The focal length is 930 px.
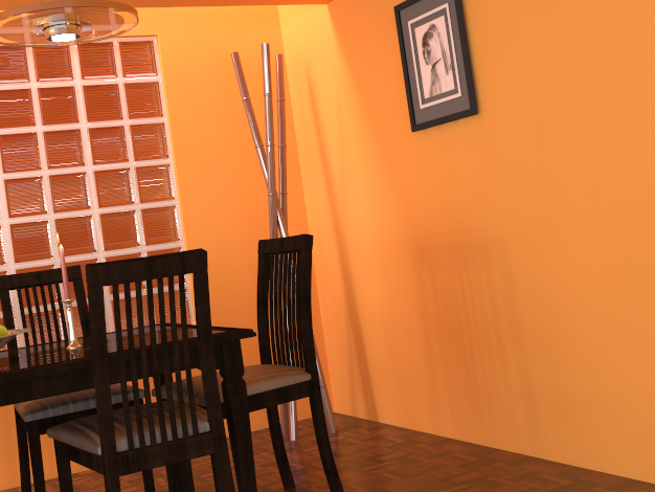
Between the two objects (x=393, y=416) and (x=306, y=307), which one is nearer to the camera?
(x=306, y=307)

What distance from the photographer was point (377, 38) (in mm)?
3479

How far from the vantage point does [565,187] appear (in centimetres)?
275

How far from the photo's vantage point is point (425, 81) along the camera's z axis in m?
3.23

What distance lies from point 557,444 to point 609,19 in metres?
1.28

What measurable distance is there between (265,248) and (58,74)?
1306 millimetres

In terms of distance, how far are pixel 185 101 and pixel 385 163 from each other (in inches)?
36.9

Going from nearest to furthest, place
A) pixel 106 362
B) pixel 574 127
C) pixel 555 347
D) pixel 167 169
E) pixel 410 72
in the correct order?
pixel 106 362, pixel 574 127, pixel 555 347, pixel 410 72, pixel 167 169

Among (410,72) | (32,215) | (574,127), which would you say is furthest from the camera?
(32,215)

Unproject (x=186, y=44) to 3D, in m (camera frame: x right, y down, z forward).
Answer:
(-0.60, -0.86, 3.90)

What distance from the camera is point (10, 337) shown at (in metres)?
2.38

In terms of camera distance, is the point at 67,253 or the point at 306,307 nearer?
the point at 306,307

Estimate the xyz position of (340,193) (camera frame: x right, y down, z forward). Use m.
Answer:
(0.05, -0.22, 3.86)

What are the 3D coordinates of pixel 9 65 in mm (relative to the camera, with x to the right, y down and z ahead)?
(-1251, -711, 3552)

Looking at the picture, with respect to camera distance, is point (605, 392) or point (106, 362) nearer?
point (106, 362)

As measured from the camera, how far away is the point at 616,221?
2.60m

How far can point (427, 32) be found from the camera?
318 cm

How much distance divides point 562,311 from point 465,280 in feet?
1.49

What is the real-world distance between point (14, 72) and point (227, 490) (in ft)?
6.96

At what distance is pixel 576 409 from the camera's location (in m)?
2.84

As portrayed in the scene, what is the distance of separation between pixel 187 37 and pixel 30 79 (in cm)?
70

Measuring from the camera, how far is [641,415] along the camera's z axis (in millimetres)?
2626

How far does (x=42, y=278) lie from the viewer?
308 centimetres
